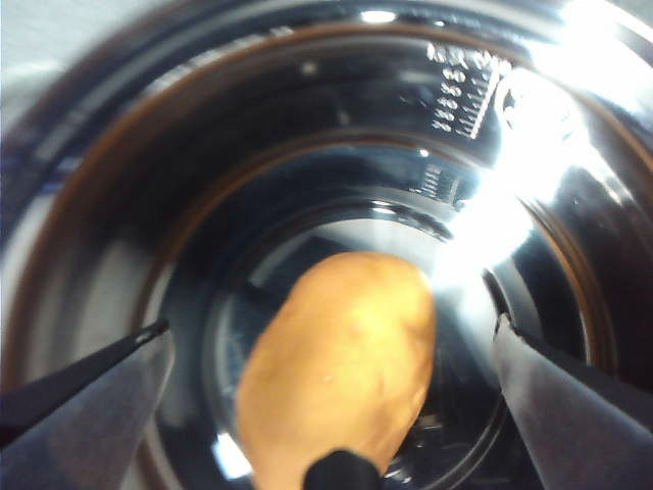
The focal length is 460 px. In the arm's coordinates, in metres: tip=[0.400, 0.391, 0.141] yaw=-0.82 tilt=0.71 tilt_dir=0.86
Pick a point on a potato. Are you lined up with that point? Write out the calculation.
Potato: pixel (342, 368)
Spot straight below the gripper: (336, 336)
Error right in the picture ~ 0.002 m
Error up in the picture ~ -0.010 m
Picture right, in the arm's axes = (cos(yaw), sin(yaw)) = (cos(-0.82), sin(-0.82)) = (0.682, -0.731)
Picture up, in the arm's axes = (-sin(yaw), cos(yaw)) = (0.731, 0.682)
Move = error right * picture right + error up * picture up = 0.002 * (0.682, -0.731) + (-0.010) * (0.731, 0.682) = (-0.006, -0.008) m
Goal = tip + move = (0.400, 0.391) + (-0.006, -0.008) = (0.394, 0.383) m
Distance to move = sqrt((-0.006)**2 + (-0.008)**2) = 0.010 m
Lined up (within 0.02 m)? 0.010 < 0.02, so yes
